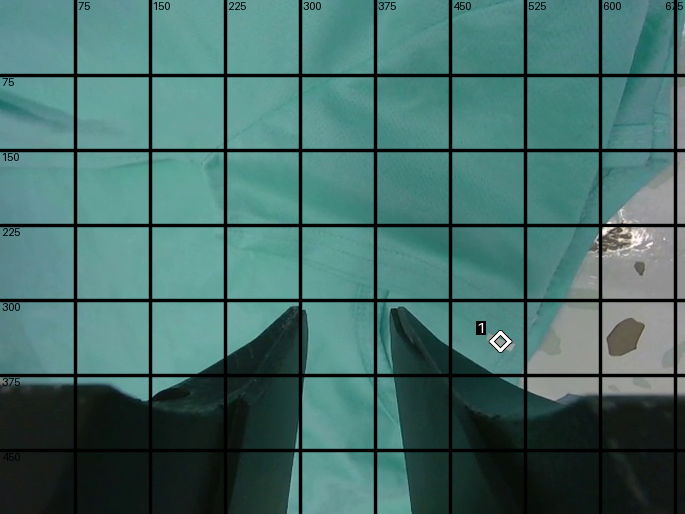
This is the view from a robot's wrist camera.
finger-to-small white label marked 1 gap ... 0.095 m
